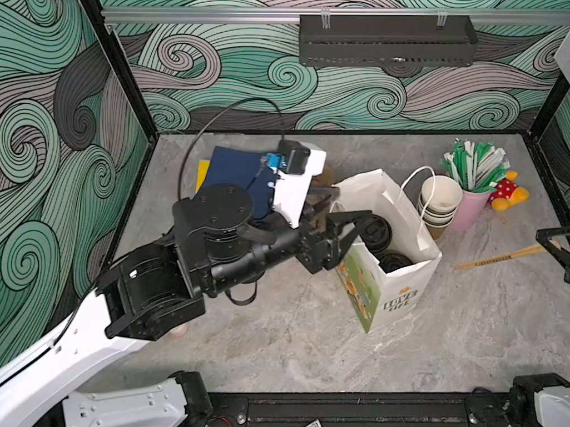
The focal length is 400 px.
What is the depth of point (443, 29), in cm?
96.6
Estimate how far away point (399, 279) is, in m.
0.667
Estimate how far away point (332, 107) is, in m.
1.197
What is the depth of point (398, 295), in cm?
75.5
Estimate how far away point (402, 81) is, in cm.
115.1
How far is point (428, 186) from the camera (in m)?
0.901
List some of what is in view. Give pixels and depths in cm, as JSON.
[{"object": "black plastic cup lid", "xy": [399, 260], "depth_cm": 82.5}, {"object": "wrapped straws bundle", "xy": [477, 167], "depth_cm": 94.6}, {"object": "stack of green paper cups", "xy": [439, 209], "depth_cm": 87.2}]
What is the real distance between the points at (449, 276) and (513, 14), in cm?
64.6
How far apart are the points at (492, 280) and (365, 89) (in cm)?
60.2
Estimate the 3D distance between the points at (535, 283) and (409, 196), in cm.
42.4
